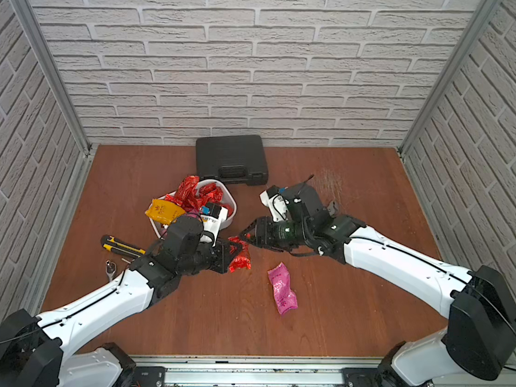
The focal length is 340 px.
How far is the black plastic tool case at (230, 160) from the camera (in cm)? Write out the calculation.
Endpoints: (196, 160), (265, 160)
True span: about 24.0 cm
Span in pixels = 265 - 196 = 69 px
Distance = focal length * true span / span in pixels = 340 * 24.0 / 69 = 118.3 cm
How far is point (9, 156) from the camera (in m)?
0.839
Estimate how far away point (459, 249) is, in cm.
98.0
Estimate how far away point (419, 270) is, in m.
0.495
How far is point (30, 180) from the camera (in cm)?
93.1
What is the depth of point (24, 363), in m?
0.456
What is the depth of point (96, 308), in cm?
49.8
